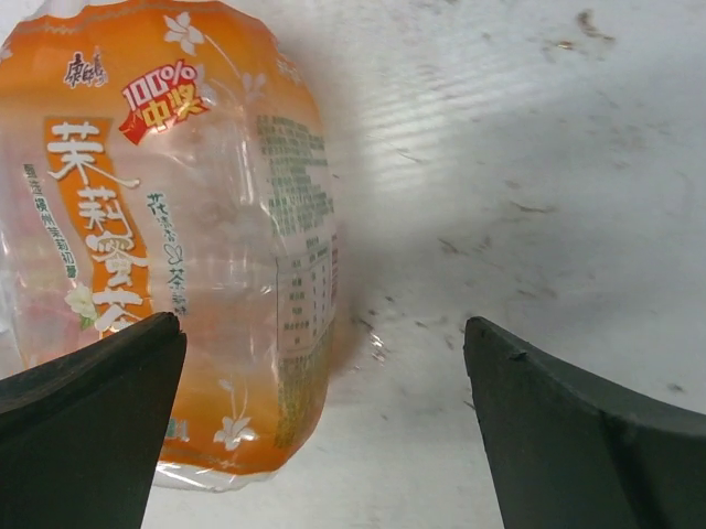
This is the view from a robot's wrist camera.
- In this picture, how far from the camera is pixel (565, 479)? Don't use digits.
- eight centimetres
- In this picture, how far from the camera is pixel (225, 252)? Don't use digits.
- fourteen centimetres
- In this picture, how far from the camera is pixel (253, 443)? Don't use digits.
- fifteen centimetres
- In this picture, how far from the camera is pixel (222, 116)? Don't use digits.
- thirteen centimetres
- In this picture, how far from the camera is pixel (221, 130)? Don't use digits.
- thirteen centimetres
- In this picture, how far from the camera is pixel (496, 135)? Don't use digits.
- seventeen centimetres
